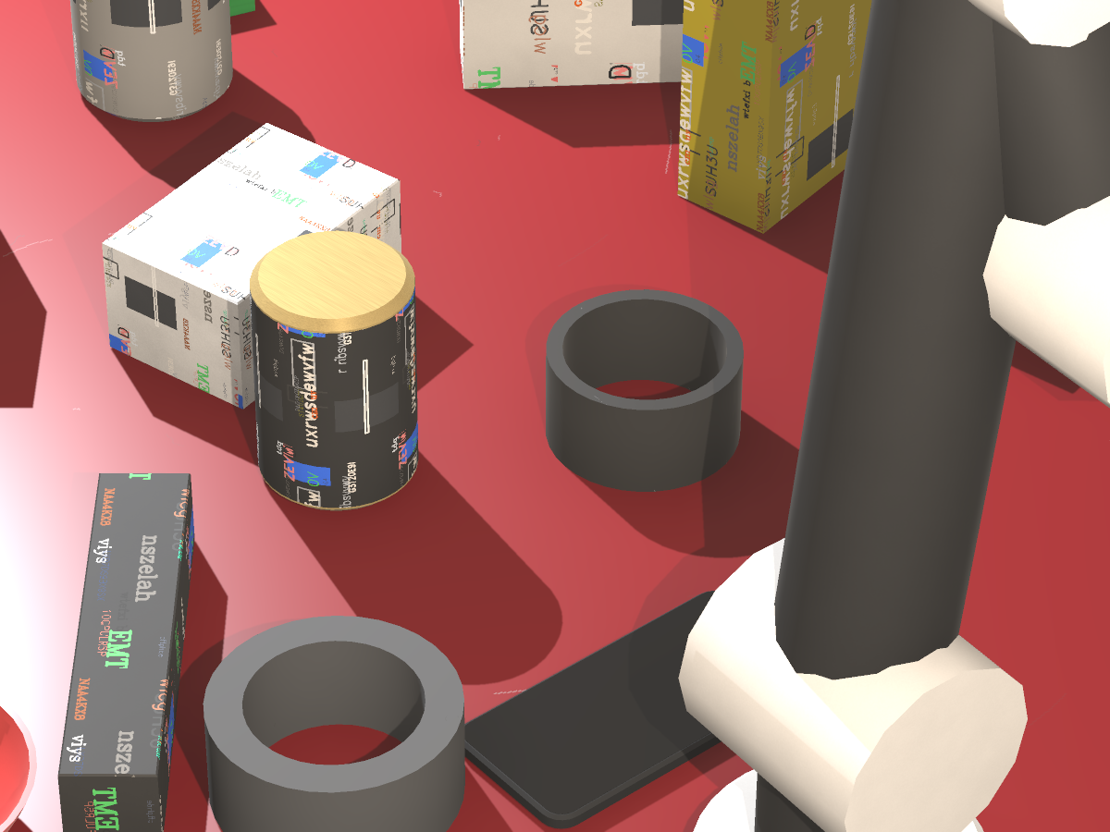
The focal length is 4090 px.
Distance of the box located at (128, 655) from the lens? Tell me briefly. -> Roughly 5.7 feet from the viewpoint.
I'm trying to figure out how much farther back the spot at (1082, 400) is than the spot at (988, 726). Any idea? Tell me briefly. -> It's 1.2 feet deeper.
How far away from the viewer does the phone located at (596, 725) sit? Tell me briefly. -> Maybe 5.7 feet.
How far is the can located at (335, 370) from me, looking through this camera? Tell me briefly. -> That's 5.9 feet.
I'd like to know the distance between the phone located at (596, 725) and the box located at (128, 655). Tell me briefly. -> Roughly 0.7 feet in a straight line.
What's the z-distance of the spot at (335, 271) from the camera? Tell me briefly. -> It's 6.0 feet away.
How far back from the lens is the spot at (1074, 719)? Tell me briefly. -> The spot at (1074, 719) sits about 5.8 feet away.
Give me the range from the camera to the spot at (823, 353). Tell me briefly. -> I'd say 4.9 feet.
